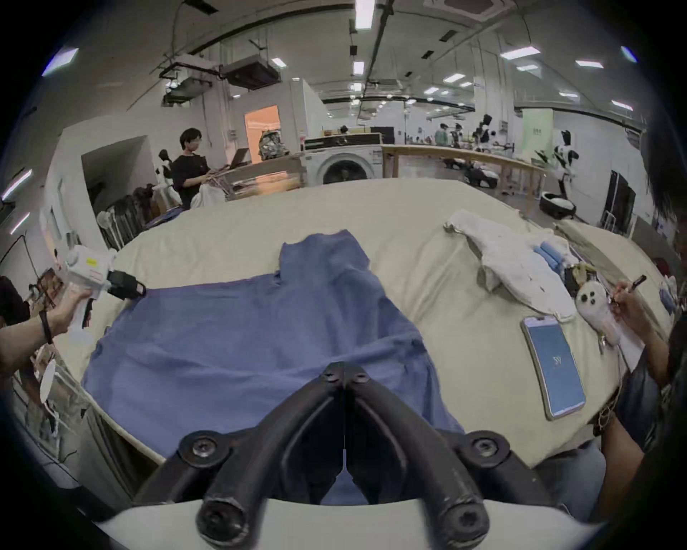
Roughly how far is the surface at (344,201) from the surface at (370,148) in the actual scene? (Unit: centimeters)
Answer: 94.6
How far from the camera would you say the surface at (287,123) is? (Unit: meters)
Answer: 4.902
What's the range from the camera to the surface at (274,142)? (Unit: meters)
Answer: 1.492
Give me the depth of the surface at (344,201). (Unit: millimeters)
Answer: 705
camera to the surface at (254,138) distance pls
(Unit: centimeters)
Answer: 524.4
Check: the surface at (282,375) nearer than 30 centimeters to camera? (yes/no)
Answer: Yes.
